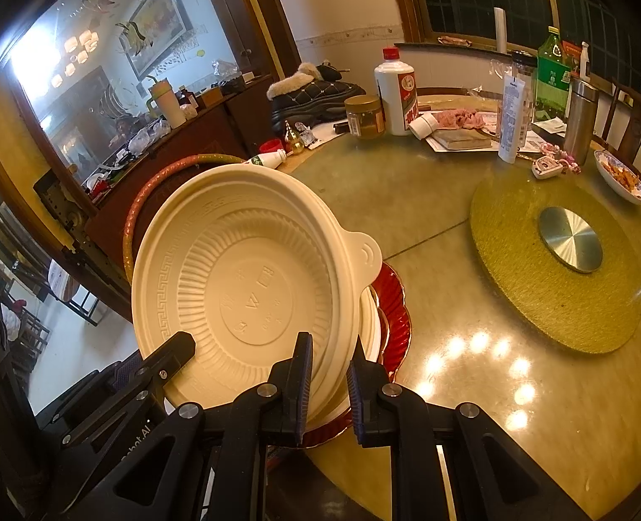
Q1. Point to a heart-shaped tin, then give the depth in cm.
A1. Not in the image

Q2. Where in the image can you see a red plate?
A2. (397, 320)

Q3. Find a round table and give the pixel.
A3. (445, 203)

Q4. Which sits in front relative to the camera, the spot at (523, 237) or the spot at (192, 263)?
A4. The spot at (192, 263)

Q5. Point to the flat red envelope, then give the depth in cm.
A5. Flat red envelope not visible

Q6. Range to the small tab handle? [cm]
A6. About 11.0 cm

